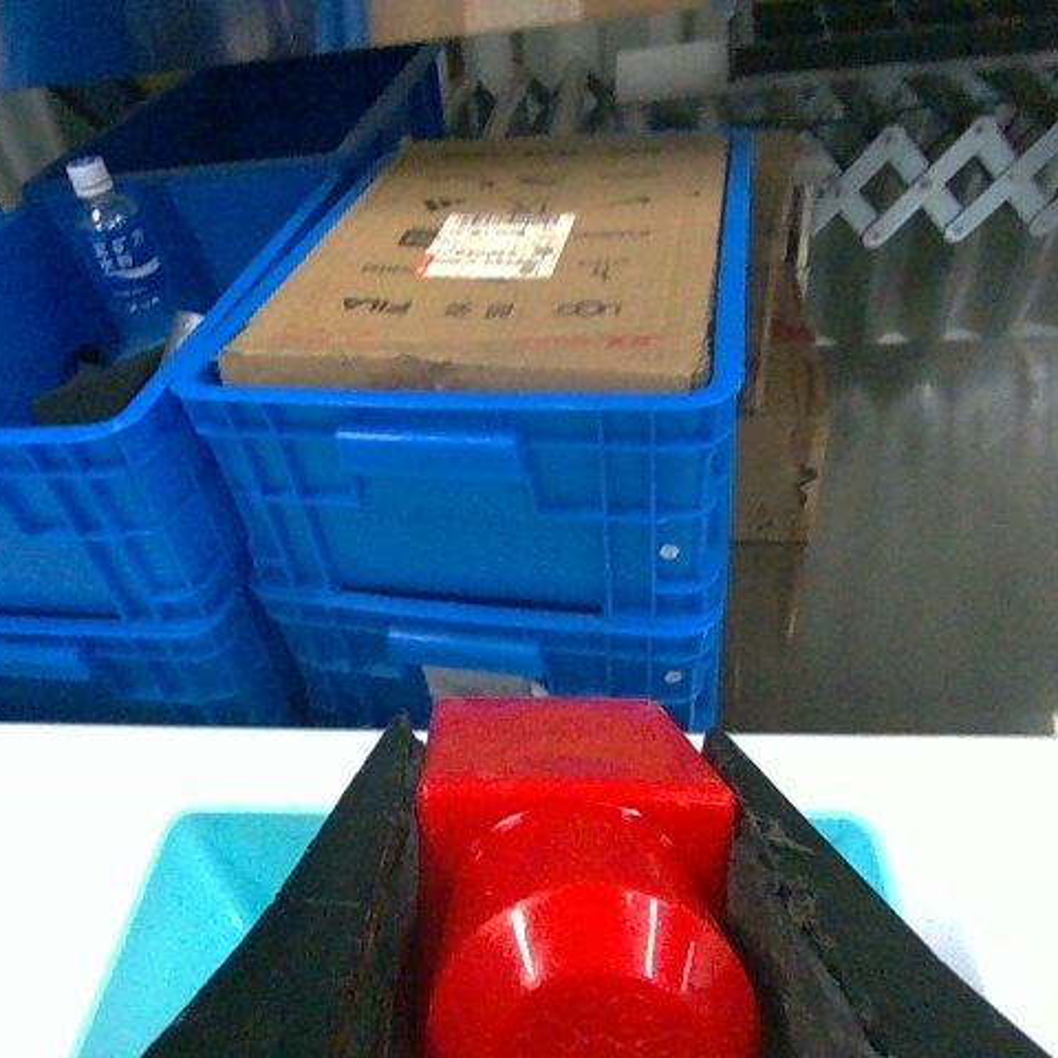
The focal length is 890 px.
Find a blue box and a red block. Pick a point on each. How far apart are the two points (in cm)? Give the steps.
Blue box: pixel (9, 671), depth ≈ 62.8 cm
Red block: pixel (574, 816), depth ≈ 8.3 cm
Difference across the image ≈ 34.6 cm
Depth difference = 62.8 - 8.3 = 54.5 cm
Straight-line distance = sqrt(difference across the image^2 + depth difference^2) = sqrt(34.6^2 + 54.5^2) = 64.6 cm
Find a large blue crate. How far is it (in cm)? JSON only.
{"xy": [563, 501], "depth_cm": 49.6}
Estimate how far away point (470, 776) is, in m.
0.085
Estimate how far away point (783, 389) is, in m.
0.950
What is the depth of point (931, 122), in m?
1.179
